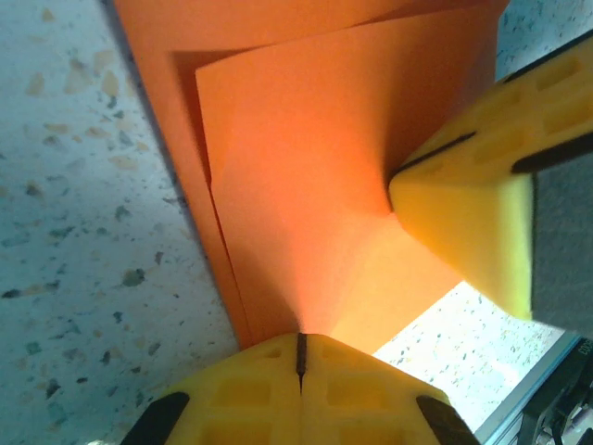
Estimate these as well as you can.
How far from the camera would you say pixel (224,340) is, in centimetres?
It's about 8 centimetres away.
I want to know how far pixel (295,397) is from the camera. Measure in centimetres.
Its depth is about 6 centimetres.
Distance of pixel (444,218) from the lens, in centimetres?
Estimated at 8 centimetres.
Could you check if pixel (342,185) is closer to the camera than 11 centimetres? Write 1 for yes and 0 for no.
1
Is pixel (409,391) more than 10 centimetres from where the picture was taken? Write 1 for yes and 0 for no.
0
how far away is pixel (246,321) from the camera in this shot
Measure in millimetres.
Approximately 80 millimetres.
